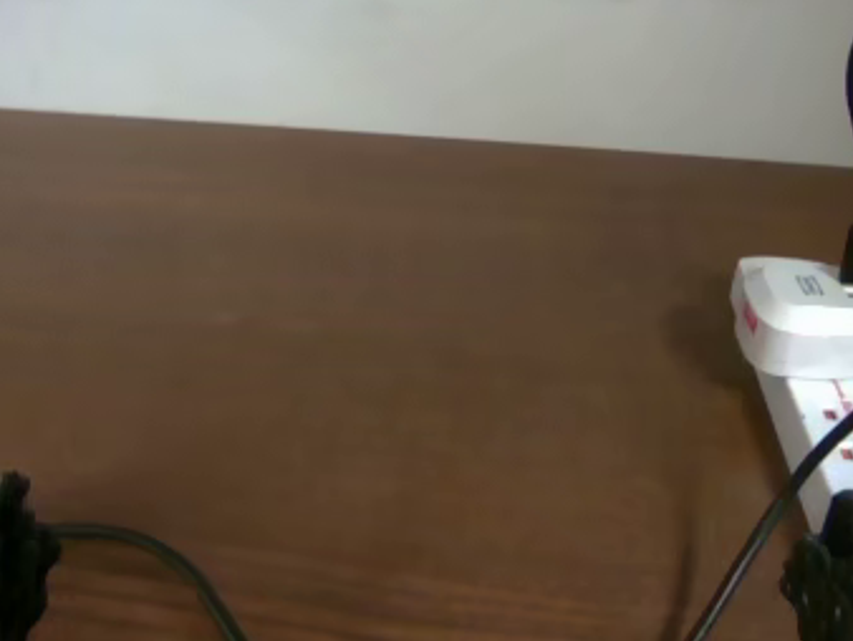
How far am I from the white adapter at 818,309, measured at the fingertips (cm)? Round it. Answer in JSON. -> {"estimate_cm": 30}
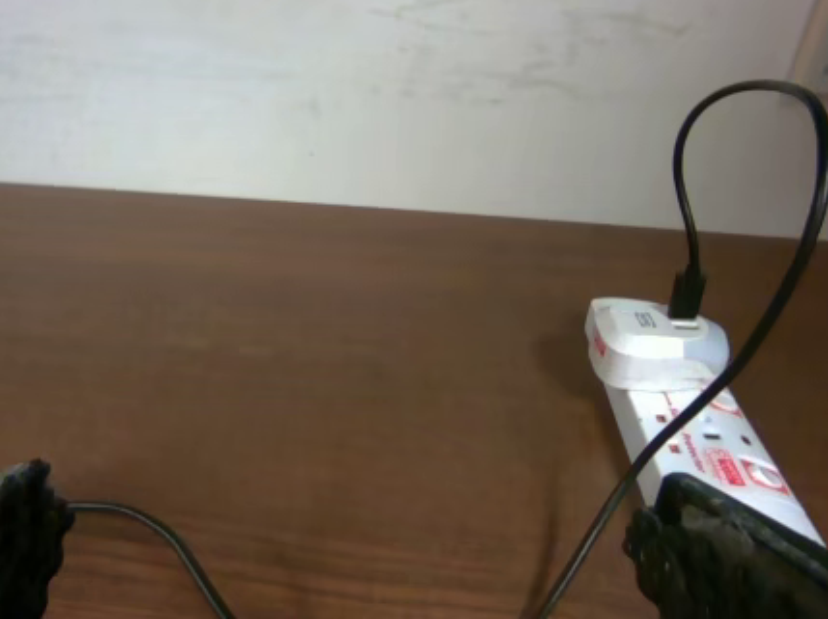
How far am I from the socket at 711,456, measured at the fingertips (cm)? Round it. Answer in JSON. -> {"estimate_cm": 28}
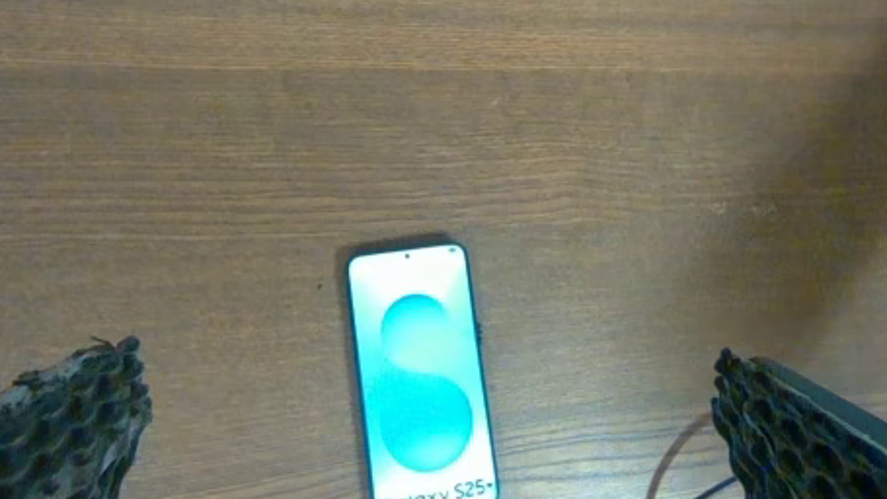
How far am I from the phone at 425,408, measured at the fingertips (cm)? Round it. Answer in JSON. -> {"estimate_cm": 30}
